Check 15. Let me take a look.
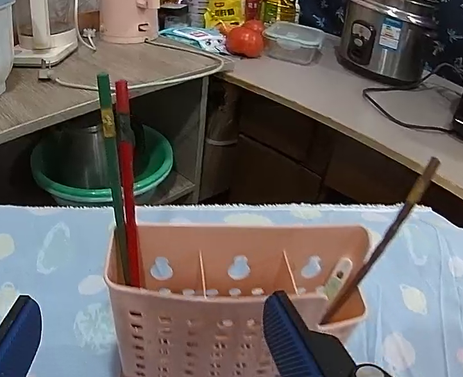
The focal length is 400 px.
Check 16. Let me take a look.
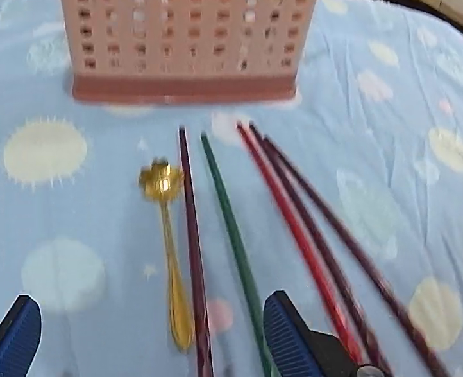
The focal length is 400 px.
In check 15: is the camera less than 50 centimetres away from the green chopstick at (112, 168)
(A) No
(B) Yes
B

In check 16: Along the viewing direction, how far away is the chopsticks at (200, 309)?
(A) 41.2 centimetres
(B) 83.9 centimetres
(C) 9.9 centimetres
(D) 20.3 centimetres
D

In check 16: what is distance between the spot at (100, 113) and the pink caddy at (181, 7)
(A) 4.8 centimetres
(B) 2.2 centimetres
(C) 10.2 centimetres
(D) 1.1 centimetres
C

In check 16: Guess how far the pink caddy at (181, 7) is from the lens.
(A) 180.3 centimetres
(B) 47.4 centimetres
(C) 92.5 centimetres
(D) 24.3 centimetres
D

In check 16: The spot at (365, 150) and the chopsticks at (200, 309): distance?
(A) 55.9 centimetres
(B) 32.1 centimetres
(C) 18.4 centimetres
C

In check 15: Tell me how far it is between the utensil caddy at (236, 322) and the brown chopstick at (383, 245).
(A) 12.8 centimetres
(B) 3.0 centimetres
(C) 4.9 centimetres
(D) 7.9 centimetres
A

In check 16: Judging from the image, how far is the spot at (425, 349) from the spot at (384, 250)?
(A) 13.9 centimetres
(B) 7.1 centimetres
B

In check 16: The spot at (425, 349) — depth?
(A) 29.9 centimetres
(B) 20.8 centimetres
B

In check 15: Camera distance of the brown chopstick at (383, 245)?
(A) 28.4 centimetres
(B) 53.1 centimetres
A

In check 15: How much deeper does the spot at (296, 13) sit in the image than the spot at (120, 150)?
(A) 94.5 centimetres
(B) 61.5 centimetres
A

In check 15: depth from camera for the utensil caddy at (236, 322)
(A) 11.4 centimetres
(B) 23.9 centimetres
B

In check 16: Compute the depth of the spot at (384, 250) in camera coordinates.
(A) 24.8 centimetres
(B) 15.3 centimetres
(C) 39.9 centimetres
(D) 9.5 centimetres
A

